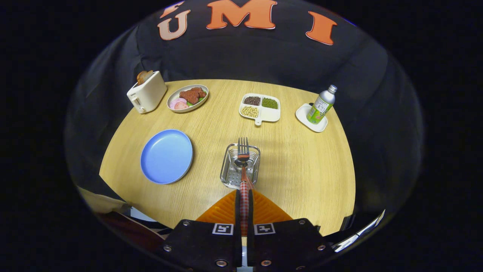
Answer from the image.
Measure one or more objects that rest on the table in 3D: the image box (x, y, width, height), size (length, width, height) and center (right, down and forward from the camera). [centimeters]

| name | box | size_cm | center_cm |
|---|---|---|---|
| blue plate | [141, 130, 52, 54] | [20.1, 19.3, 1.7] | [-24.6, 6.7, 33.4] |
| white divided tray | [239, 93, 42, 33] | [14.4, 13.7, 1.6] | [6.6, -9.9, 43.1] |

